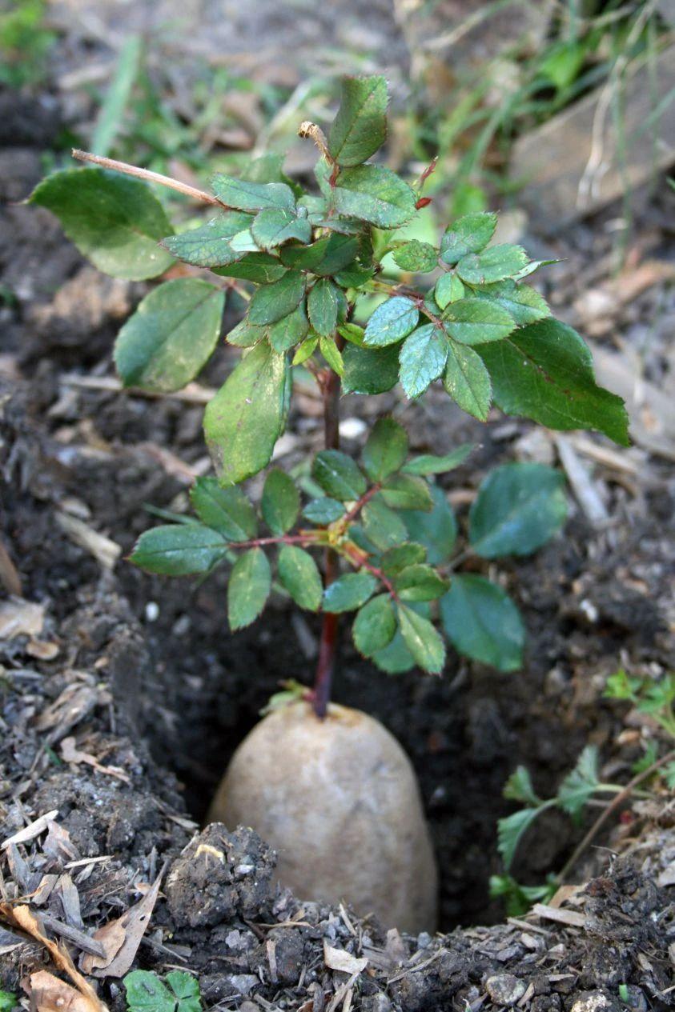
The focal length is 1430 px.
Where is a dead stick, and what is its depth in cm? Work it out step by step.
Pixel: (147, 176)
Edge pixels: (72, 152), (224, 205)
Size in pixels = √((224 - 72)² + (205 - 152)²) = 161 px
Physical size ≈ 4.6 cm
Distance = focal length × physical size / size in pixels = 1430 × 4.6 / 161 = 40.9 cm
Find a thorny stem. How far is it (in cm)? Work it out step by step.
Pixel: (331, 554)
Edge pixels: (321, 718), (339, 338)
Size in pixels = √((339 - 321)² + (718 - 338)²) = 380 px
Physical size ≈ 13.7 cm
Distance = focal length × physical size / size in pixels = 1430 × 13.7 / 380 = 51.6 cm
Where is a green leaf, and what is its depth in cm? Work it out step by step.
Pixel: (552, 381)
Edge pixels: (484, 345), (628, 431)
Size in pixels = √((628 - 484)² + (431 - 345)²) = 168 px
Physical size ≈ 5.0 cm
Distance = focal length × physical size / size in pixels = 1430 × 5.0 / 168 = 42.6 cm
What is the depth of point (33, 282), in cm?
66.8
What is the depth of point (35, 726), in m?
0.483
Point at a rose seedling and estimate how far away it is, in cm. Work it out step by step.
Pixel: (353, 344)
Edge pixels: (274, 156), (426, 921)
Size in pixels = √((426 - 274)² + (921 - 156)²) = 780 px
Physical size ≈ 25.0 cm
Distance = focal length × physical size / size in pixels = 1430 × 25.0 / 780 = 45.8 cm
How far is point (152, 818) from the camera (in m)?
0.463
